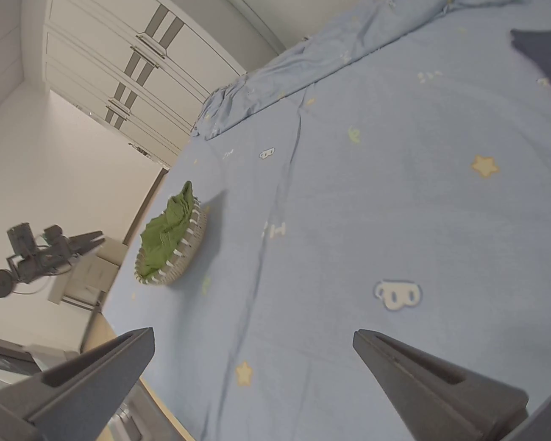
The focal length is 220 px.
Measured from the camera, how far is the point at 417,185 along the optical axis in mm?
268

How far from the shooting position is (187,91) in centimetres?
136.5

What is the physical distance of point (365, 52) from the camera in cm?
50.5

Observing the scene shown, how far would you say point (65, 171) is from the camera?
2253mm

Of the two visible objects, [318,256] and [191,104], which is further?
[191,104]

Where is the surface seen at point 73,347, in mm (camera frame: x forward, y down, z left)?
(2145, 1902, 2968)

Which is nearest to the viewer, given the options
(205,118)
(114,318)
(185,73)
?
(114,318)

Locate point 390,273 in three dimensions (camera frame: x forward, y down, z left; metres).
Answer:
(0.238, 0.060, -0.134)

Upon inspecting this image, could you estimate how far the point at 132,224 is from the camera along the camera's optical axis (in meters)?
3.085

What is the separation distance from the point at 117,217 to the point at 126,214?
0.501 ft

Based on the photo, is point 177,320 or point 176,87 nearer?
point 177,320

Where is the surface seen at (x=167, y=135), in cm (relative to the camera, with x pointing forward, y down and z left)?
(183.1, -80.8, 99.6)

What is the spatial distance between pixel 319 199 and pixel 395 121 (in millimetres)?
193

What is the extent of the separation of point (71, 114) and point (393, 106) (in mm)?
3924

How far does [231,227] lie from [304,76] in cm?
53.6

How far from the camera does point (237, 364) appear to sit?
0.289 meters

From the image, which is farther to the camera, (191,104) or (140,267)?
(191,104)

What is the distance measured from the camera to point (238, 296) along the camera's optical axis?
1.188 feet

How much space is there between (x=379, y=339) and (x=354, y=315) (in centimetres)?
17.6

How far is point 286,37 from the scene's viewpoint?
4.437 feet

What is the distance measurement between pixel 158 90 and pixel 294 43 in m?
1.083

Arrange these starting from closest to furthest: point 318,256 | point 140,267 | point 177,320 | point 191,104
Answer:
point 318,256 < point 177,320 < point 140,267 < point 191,104

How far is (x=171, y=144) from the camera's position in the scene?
1.948 m
